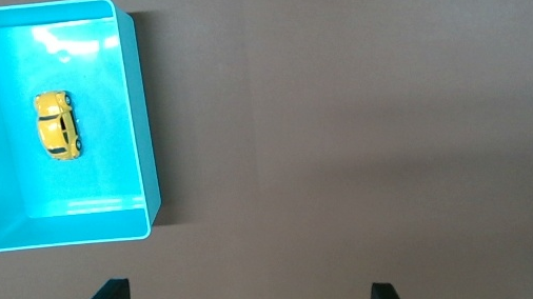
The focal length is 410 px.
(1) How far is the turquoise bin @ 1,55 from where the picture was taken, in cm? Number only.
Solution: 60.4
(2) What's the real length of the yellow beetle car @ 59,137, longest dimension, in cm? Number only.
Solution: 10.4
